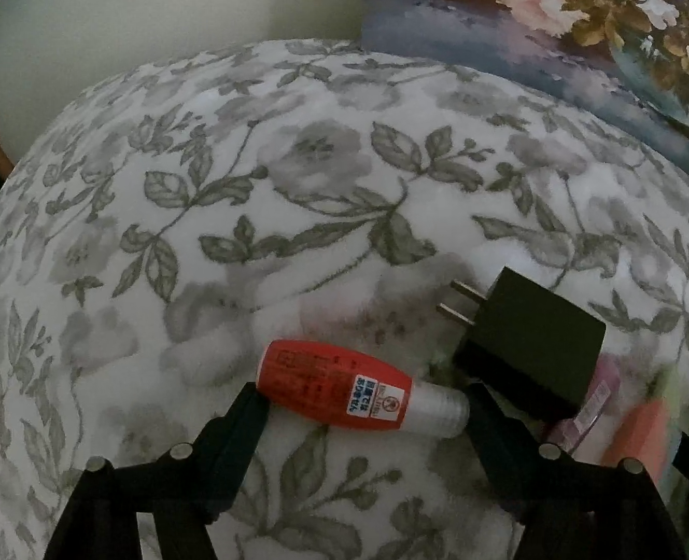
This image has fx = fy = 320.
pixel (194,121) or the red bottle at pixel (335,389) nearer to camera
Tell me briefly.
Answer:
the red bottle at pixel (335,389)
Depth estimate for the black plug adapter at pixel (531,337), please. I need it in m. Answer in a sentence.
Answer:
It's about 0.096 m away.
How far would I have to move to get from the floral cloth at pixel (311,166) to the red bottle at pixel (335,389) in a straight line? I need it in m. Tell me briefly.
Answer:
Roughly 0.124 m in a straight line.
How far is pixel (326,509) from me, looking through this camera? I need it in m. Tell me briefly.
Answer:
Looks like 0.097 m.
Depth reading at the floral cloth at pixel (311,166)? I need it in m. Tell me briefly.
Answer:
Somewhere near 0.171 m.
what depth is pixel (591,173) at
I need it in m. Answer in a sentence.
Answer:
I'd say 0.166 m.
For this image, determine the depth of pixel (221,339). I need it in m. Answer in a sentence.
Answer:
It's roughly 0.124 m from the lens.
